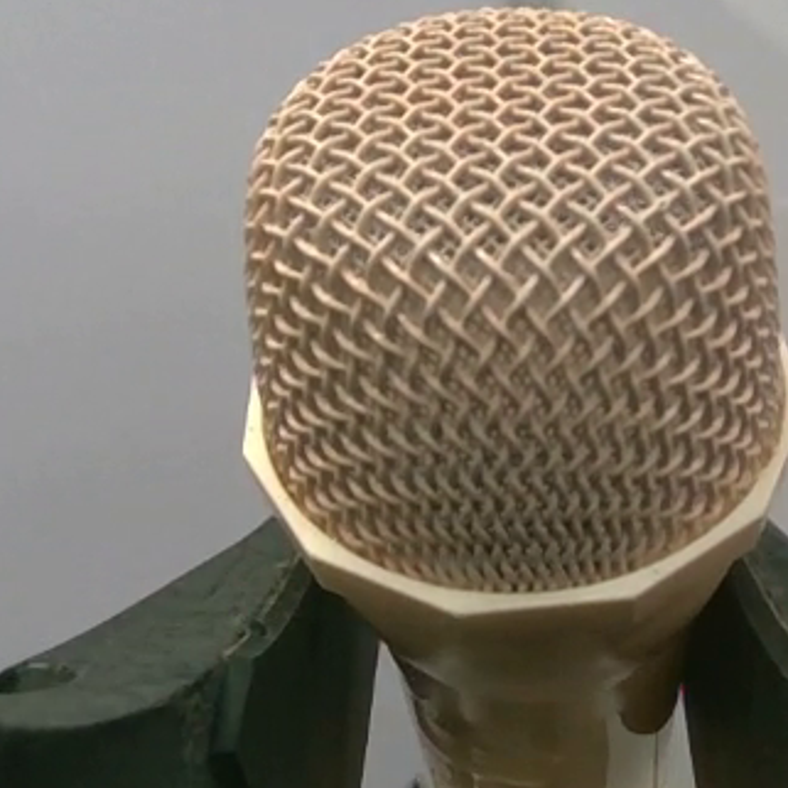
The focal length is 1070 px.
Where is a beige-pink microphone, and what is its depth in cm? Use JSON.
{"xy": [521, 421], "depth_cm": 7.5}
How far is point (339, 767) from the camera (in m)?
0.114
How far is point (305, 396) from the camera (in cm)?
7.9
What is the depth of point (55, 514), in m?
0.733
